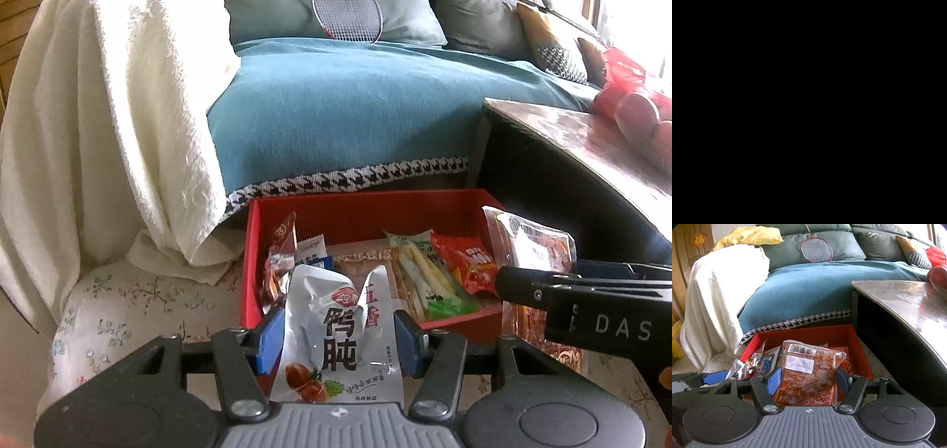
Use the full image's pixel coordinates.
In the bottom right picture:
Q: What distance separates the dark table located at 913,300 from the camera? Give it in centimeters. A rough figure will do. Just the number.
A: 22
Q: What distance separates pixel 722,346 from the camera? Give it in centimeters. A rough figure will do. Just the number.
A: 41
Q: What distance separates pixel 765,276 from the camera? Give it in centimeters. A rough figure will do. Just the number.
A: 55
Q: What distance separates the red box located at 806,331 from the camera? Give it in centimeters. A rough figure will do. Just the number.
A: 35
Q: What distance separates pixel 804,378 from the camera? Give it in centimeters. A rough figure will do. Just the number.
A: 13
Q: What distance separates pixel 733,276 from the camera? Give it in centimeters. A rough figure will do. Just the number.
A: 31
